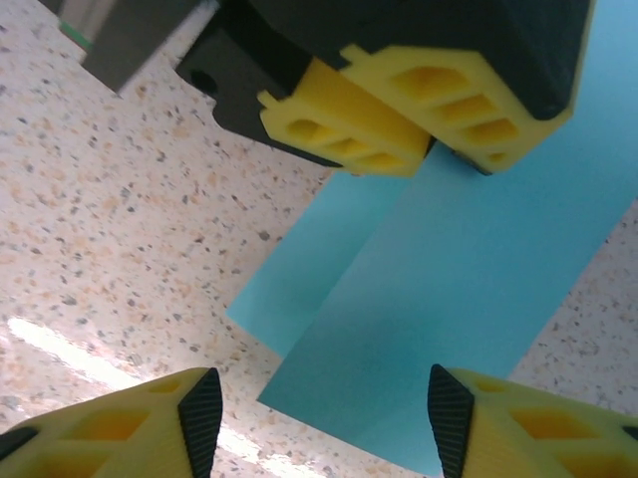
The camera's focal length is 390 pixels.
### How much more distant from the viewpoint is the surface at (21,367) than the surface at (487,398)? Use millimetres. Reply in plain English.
With the surface at (487,398) set to zero depth, the surface at (21,367) sits at 60 mm.

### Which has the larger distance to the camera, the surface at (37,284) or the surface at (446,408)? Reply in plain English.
Seen from the camera, of the surface at (37,284) and the surface at (446,408) the further one is the surface at (37,284).

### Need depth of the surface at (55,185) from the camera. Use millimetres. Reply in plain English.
The surface at (55,185) has a depth from the camera of 135 mm.

